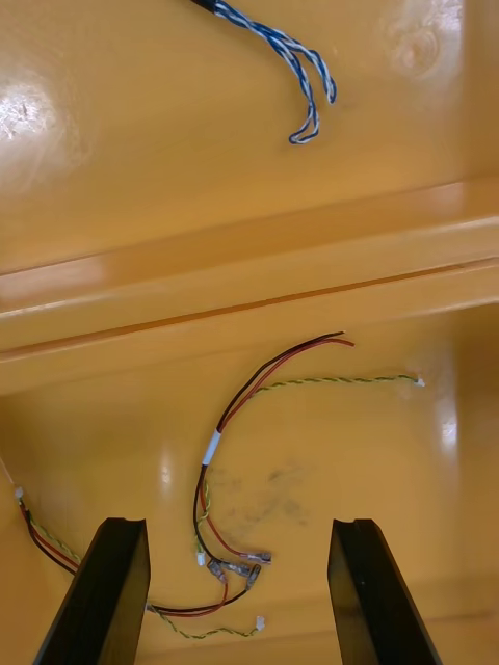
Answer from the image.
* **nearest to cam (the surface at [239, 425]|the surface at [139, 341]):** the surface at [139, 341]
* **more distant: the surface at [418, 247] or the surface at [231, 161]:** the surface at [231, 161]
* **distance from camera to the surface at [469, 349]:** 0.219 metres
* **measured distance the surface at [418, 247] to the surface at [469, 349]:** 0.112 metres
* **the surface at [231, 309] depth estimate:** 0.145 metres
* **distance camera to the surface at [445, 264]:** 0.137 metres
